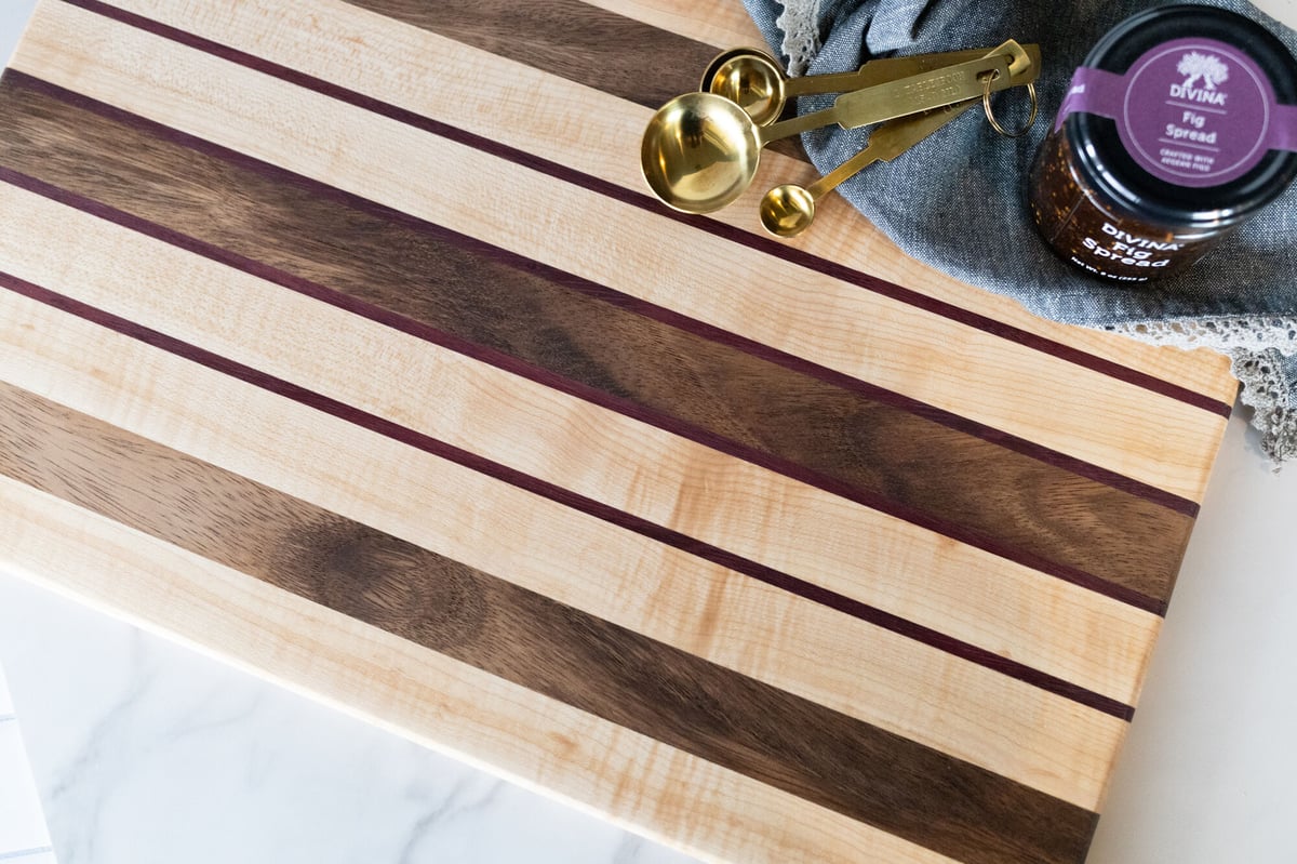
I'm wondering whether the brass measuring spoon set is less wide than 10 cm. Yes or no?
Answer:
Yes.
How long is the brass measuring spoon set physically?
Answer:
13.0 cm.
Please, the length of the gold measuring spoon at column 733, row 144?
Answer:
12.6 cm.
